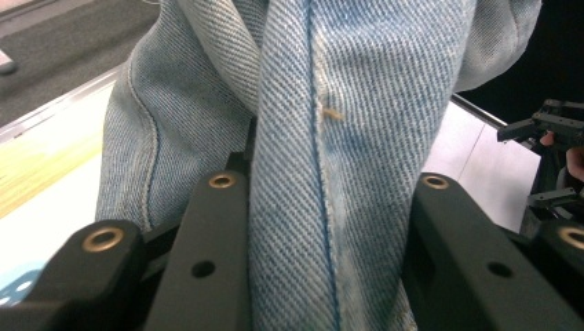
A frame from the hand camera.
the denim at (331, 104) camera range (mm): 70
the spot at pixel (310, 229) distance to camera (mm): 66
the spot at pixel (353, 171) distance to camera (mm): 73
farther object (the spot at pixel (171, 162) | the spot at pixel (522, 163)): spot at pixel (522, 163)
